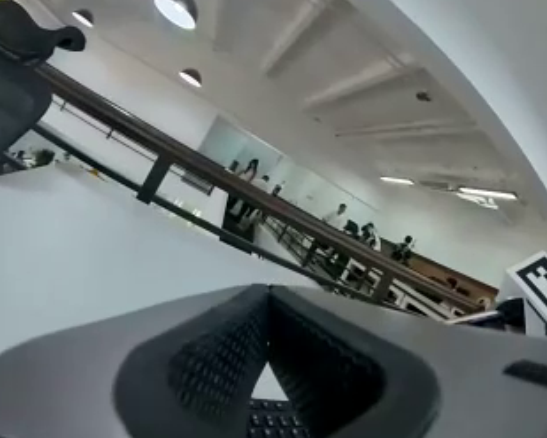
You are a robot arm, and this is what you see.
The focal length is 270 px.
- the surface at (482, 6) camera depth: 117.3 cm.
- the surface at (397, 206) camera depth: 634.9 cm.
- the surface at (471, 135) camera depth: 365.0 cm.
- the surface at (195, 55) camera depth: 510.5 cm.
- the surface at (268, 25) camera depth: 365.3 cm.
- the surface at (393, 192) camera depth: 646.0 cm.
